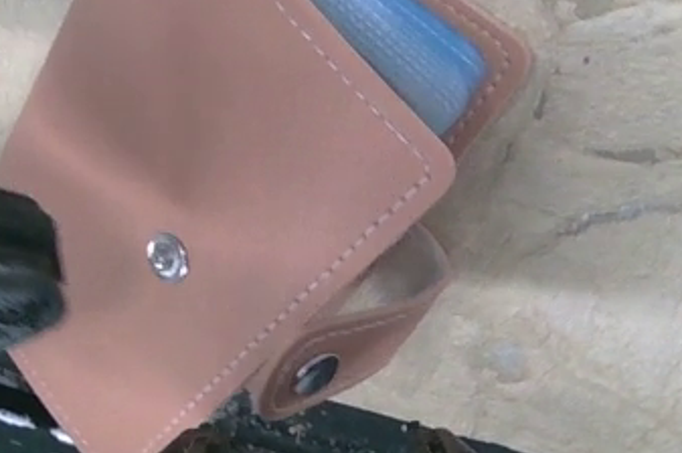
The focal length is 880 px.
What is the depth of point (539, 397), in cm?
18.9
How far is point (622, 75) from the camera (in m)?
0.150
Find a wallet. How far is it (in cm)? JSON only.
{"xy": [274, 83], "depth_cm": 13.7}
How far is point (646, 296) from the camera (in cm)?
16.9
